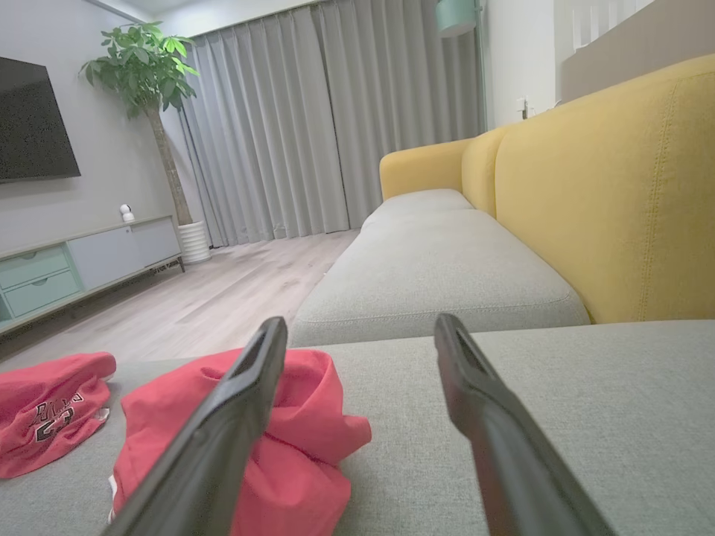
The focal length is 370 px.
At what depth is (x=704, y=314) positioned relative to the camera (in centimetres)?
50.9

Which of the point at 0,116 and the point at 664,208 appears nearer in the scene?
the point at 664,208

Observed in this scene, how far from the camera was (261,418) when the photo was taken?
85 millimetres

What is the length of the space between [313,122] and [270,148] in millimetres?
526

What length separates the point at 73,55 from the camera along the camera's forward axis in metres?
2.777

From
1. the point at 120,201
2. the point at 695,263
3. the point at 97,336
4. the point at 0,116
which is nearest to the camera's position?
the point at 695,263

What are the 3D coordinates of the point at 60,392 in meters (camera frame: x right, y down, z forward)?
(-0.317, 0.132, 0.373)

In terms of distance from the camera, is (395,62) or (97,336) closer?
(97,336)

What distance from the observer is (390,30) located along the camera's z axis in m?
3.497

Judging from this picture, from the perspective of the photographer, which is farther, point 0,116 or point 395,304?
point 0,116

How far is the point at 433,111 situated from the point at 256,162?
6.130 feet

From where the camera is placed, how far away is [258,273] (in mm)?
2694

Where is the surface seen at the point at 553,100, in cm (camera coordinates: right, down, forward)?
(88.4, -75.5, 170.7)

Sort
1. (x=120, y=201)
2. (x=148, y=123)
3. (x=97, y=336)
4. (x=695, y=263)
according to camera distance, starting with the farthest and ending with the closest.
(x=148, y=123)
(x=120, y=201)
(x=97, y=336)
(x=695, y=263)

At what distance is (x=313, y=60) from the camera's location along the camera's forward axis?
3.650 m

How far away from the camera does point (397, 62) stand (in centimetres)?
355.1

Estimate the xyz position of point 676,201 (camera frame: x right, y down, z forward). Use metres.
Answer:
(0.433, -0.091, 0.495)

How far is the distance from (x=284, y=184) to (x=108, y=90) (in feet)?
5.509

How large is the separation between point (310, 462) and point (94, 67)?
3.724 meters

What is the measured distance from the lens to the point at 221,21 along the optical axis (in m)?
3.632

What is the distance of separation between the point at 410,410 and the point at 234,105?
420.0 cm

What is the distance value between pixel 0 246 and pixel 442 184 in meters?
2.893

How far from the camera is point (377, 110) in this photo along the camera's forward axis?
12.077 feet
